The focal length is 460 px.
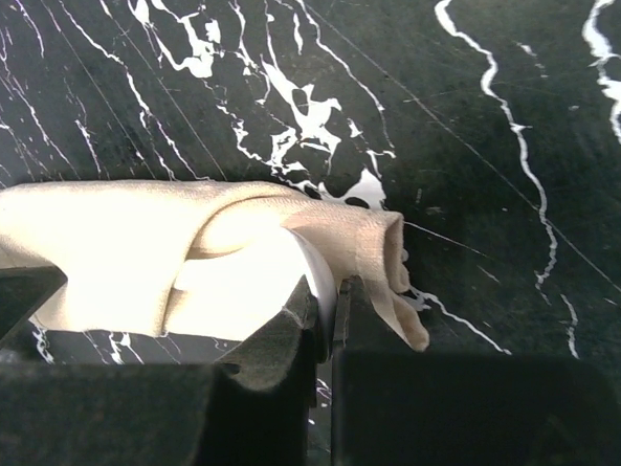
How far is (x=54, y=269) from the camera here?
267 millimetres

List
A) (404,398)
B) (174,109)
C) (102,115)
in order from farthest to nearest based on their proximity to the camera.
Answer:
1. (102,115)
2. (174,109)
3. (404,398)

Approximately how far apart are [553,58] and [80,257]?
0.237 m

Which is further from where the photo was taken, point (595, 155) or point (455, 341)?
point (455, 341)

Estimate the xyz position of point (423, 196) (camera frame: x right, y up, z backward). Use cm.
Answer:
(4.0, 1.3, -15.8)

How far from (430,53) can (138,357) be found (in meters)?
0.286

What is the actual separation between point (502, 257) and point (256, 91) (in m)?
0.109

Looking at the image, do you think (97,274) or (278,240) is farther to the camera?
(97,274)

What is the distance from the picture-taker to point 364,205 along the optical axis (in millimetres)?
173

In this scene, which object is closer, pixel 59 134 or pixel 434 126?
pixel 434 126

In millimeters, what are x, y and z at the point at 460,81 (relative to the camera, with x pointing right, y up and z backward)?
(46, 46, -134)

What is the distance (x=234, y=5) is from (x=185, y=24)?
2.4cm

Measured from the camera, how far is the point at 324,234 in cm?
15.8

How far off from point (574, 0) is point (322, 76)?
0.079 m

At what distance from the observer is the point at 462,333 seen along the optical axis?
0.587 feet

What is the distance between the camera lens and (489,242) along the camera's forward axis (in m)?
0.154

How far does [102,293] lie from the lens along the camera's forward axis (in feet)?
0.837

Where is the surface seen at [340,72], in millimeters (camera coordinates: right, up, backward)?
(11, 54, -152)

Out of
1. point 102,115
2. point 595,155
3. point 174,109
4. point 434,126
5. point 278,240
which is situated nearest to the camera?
point 595,155

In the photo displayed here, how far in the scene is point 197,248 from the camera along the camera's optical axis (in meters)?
0.196

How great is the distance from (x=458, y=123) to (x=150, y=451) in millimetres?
133

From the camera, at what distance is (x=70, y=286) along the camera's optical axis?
27.0 cm

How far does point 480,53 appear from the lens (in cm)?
12.7
